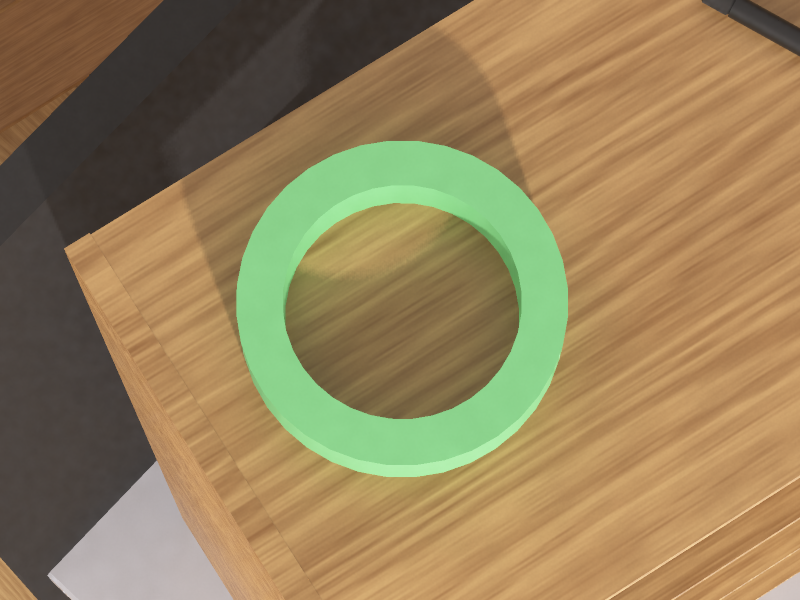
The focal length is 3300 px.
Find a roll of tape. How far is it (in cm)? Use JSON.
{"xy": [382, 185], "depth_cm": 105.5}
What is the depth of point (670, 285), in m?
1.073
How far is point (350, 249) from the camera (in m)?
1.075
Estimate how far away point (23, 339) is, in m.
1.259
